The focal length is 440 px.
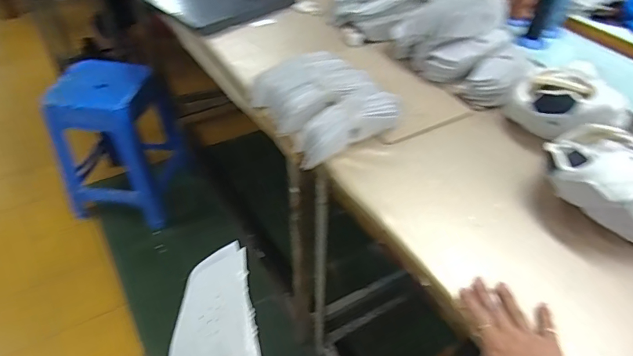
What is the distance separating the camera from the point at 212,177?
61.96 inches

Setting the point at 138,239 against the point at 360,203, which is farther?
the point at 138,239

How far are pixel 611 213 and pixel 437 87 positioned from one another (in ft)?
1.280

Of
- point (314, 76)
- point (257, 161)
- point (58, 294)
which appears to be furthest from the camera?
point (257, 161)

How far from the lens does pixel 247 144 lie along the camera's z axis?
1.775m

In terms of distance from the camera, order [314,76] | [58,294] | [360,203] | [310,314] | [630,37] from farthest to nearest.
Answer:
[58,294]
[310,314]
[630,37]
[314,76]
[360,203]

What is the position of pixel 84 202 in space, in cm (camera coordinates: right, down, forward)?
(-77.2, 8.0, 146.7)

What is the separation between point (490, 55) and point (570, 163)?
328 millimetres

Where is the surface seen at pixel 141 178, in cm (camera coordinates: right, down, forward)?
(-56.0, 0.3, 141.1)

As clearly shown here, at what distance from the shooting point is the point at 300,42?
1.057 metres

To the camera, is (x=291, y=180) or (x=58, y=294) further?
(x=58, y=294)

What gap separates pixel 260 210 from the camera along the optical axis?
6.021ft

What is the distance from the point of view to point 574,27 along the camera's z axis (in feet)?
3.280

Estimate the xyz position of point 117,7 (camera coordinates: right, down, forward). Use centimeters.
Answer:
(-83.8, -71.9, 188.5)

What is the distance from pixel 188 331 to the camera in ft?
1.014

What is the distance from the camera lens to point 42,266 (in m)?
1.449

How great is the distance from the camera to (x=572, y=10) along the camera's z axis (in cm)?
100.9

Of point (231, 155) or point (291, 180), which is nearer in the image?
point (291, 180)

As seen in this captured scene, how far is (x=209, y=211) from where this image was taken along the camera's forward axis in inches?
61.31

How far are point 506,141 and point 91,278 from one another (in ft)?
4.372

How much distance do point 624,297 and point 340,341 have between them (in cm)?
75.1

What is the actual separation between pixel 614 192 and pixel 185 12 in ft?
3.100

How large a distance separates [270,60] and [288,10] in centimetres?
21.4
